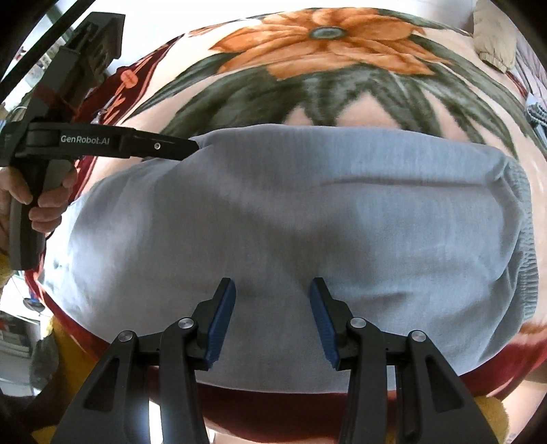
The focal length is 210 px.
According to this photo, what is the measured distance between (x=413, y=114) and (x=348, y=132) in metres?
0.087

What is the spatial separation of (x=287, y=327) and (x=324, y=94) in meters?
0.198

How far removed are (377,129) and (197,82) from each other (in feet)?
0.957

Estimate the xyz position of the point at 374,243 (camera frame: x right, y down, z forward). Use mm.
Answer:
(57, 7, 110)

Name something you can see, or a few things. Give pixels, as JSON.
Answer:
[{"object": "floral blanket", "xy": [318, 34]}]

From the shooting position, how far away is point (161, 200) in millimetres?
152

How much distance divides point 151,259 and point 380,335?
6.29 inches

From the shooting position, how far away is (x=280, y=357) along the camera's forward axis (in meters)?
0.110

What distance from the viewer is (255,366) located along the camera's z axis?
111 millimetres

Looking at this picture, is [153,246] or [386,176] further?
[153,246]

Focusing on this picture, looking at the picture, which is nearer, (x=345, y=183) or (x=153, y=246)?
(x=345, y=183)

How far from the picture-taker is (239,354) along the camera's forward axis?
0.116 metres

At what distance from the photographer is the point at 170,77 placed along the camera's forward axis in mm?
338

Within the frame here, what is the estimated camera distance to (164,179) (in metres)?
0.152

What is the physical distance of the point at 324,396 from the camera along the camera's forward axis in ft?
0.338

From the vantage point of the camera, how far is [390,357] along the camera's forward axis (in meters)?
0.062

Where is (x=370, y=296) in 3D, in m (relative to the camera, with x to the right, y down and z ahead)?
(0.054, 0.038, 0.106)

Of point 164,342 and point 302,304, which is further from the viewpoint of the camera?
point 302,304
